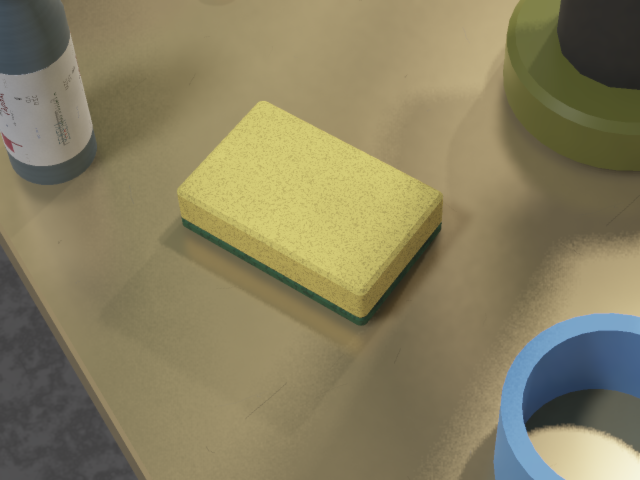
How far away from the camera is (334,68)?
77.7 cm

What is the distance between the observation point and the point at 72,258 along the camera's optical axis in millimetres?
713

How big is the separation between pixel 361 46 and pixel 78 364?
9.00 inches

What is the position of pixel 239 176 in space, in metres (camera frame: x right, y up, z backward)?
(-0.037, 0.029, -0.703)

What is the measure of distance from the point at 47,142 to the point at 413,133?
0.587ft

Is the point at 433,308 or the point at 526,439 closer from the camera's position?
the point at 526,439

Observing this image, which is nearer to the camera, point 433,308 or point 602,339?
point 602,339

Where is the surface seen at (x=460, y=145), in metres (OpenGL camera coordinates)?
(0.069, 0.047, -0.745)

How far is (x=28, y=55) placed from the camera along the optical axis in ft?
2.18

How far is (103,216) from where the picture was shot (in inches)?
28.60

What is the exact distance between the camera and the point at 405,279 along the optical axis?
2.294 feet

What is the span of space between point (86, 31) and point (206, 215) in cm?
15.8

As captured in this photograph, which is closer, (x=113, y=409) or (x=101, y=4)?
(x=113, y=409)

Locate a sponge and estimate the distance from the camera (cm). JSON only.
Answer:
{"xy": [311, 211], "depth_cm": 69.0}

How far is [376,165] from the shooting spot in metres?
0.70

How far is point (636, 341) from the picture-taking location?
0.63m

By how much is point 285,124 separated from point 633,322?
19.6cm

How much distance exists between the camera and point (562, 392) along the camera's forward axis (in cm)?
65.9
